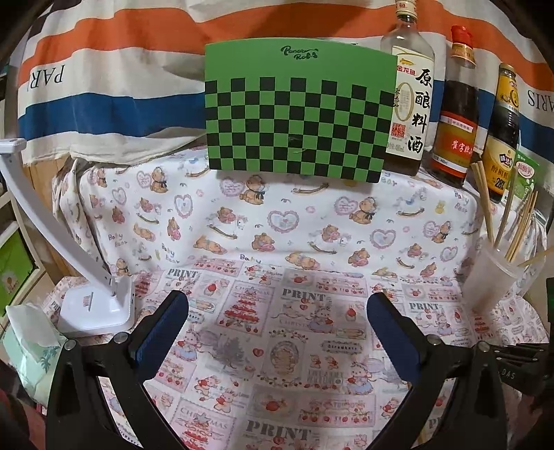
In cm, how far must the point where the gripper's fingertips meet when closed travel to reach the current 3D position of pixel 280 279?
15.0

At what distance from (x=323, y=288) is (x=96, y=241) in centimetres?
43.5

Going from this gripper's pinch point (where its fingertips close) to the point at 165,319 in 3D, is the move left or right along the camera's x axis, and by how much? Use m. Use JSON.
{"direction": "left", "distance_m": 0.048}

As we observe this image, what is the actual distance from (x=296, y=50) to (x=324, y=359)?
28.6 centimetres

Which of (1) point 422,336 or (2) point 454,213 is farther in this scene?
(2) point 454,213

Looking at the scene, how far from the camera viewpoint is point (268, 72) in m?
0.145

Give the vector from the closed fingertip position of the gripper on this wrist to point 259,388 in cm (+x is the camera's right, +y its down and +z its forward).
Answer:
(-1.5, 10.8, 2.3)

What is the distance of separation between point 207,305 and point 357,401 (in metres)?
0.196

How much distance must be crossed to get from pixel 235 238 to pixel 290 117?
0.169m

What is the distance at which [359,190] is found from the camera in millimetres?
221

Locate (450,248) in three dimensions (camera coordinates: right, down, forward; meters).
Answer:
(0.269, 0.026, 0.245)

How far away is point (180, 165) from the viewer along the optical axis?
23.3 centimetres

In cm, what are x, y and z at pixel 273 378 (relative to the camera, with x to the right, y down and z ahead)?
(-0.2, 13.7, 16.5)

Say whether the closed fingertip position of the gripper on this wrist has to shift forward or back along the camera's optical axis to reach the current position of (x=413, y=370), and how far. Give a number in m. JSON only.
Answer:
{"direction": "back", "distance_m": 0.077}

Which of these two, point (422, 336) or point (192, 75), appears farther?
point (192, 75)

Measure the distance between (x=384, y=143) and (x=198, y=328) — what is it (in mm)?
268

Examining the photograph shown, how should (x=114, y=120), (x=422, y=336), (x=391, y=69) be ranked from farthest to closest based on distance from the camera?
1. (x=114, y=120)
2. (x=391, y=69)
3. (x=422, y=336)

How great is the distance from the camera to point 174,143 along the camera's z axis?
26.4 cm

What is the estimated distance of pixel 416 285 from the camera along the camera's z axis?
0.265 metres

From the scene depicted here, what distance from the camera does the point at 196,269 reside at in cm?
28.6

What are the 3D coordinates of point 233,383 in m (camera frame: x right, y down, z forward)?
(-0.039, 0.140, 0.157)

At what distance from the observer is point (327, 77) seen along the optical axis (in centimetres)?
14.1

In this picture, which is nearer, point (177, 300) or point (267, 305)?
point (177, 300)

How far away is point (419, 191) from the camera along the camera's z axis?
208 mm

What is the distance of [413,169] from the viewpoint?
0.739 feet

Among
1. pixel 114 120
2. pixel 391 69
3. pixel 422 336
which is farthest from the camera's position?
pixel 114 120

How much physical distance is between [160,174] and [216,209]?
9.1cm
